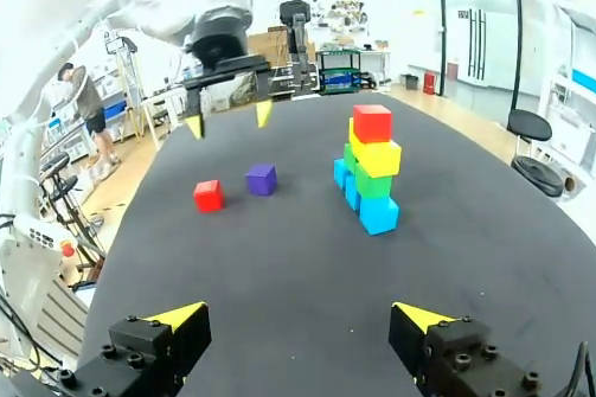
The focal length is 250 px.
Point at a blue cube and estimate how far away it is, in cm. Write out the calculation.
Position in the image: (378, 215)
Edge pixels: (379, 198), (381, 233)
Apparent size = √((381 − 379)² + (233 − 198)²) = 35 px
Physical size ≈ 3.6 cm
Distance from the camera = focal length × physical size ÷ apparent size = 250 × 3.6 ÷ 35 = 25.7 cm
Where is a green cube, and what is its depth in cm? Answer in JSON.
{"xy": [370, 186], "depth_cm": 24.0}
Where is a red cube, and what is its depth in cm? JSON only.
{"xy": [207, 194], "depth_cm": 29.4}
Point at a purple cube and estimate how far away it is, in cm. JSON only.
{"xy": [262, 177], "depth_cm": 30.6}
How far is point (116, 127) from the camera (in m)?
3.142
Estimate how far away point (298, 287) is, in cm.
21.4
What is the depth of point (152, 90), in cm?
311.5
